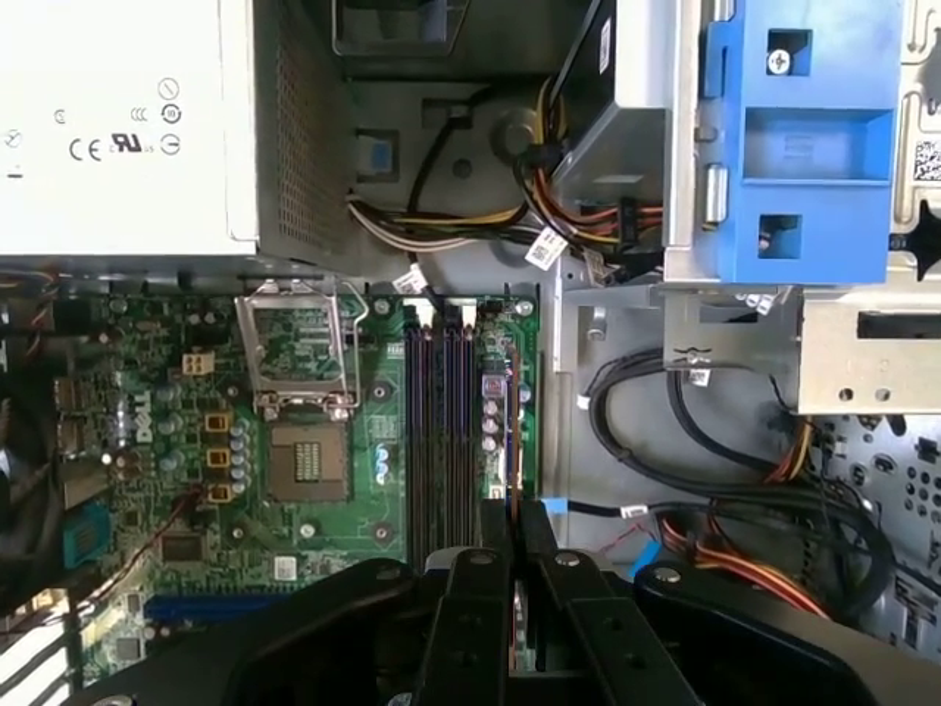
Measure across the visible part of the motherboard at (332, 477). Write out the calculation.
Actual span ≈ 22.5 cm
Edges: (107, 488), (538, 468)
Span in pixels = sqrt((538 - 107)^2 + (488 - 468)^2) = 431 px
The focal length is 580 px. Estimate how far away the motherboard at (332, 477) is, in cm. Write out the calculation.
Distance = focal length * actual span / span in pixels = 580 * 22.5 / 431 = 30.3 cm
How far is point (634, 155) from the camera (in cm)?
19.6
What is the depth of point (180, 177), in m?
0.147
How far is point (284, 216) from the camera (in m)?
0.173
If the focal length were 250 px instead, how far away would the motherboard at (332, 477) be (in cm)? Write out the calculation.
Distance = focal length * actual span / span in pixels = 250 * 22.5 / 431 = 13.1 cm
